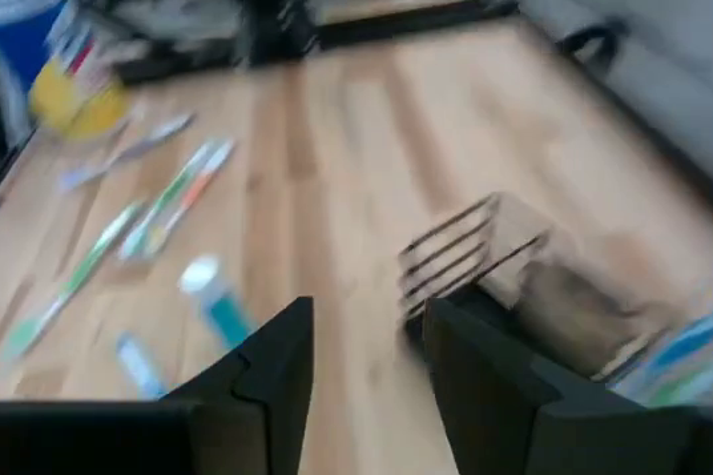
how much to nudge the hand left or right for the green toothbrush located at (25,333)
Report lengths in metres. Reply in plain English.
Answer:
Probably 0.274 m left.
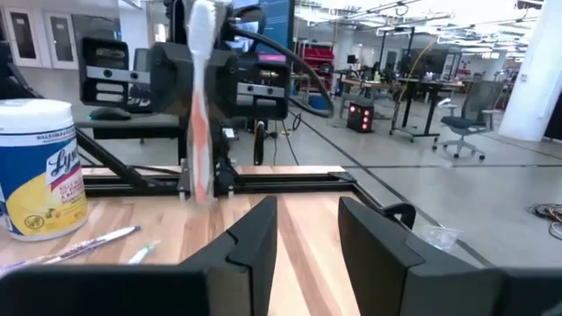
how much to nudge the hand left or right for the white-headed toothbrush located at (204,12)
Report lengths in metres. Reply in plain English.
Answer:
Probably 0.052 m left.
